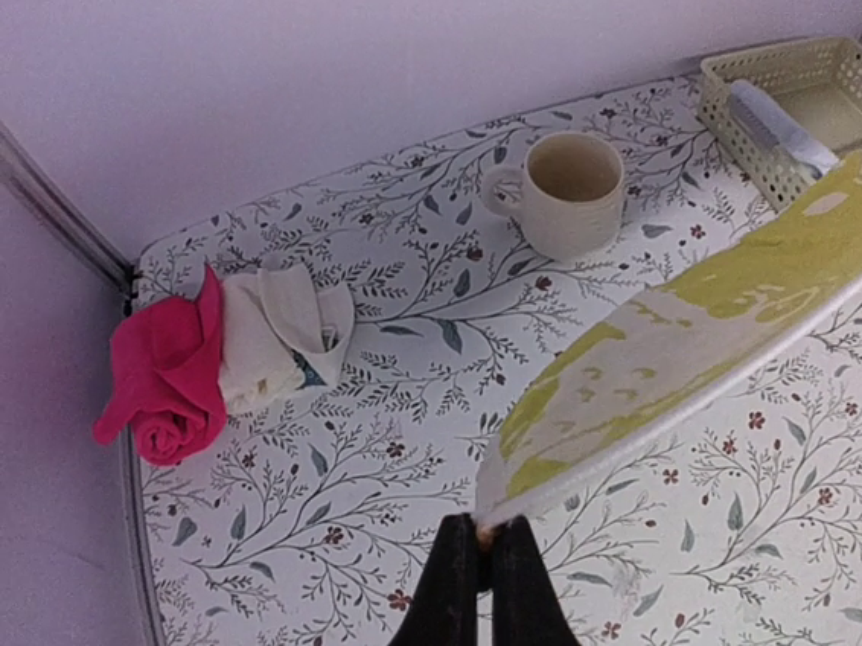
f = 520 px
- At a 10 inches opening, is the cup narrow enough for the gripper fingers? Write 1 for yes and 0 for no.
- 1
- In image coordinates, must the towel at (168, 345) move up or down to reach the basket at (827, 83)?
- up
- Along the camera's axes, how far is it from the towel at (168, 345) to the cup at (576, 223) in each of left/right, up/down and forward/back? Use inches.
- 14.6 inches to the right, 4.3 inches up, 1.0 inches forward
- compared to the basket at (827, 83), is the towel at (168, 345) closer to or farther from the camera?
- closer
